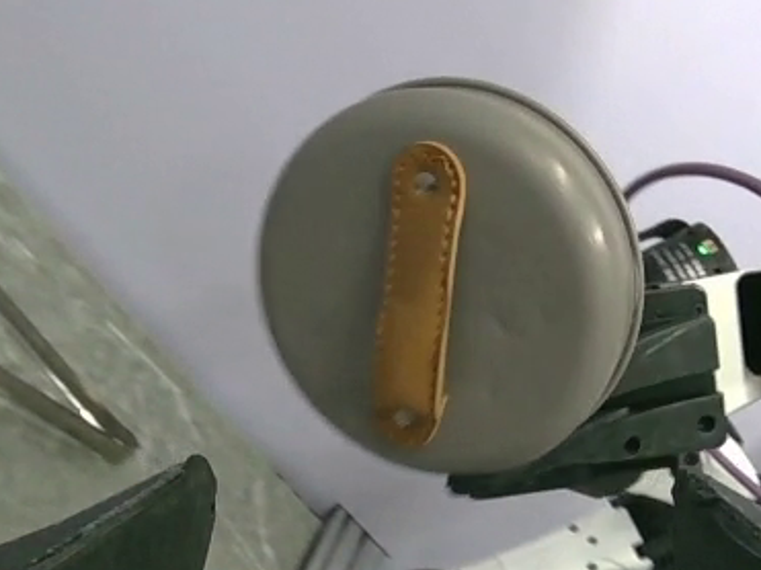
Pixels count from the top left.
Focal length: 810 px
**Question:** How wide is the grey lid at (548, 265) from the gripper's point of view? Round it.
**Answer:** 0.11 m.

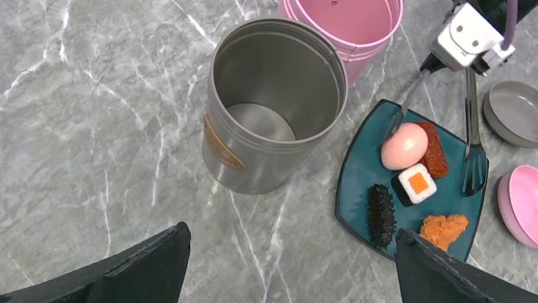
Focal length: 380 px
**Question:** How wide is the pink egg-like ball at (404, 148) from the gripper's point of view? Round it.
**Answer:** 0.04 m.

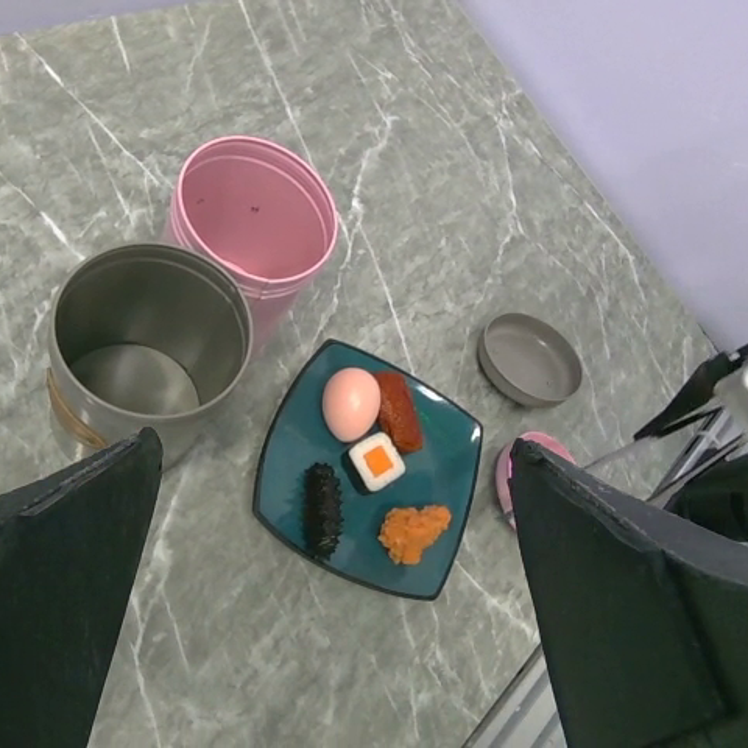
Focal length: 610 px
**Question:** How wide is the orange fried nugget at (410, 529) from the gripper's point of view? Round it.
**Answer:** 0.04 m.

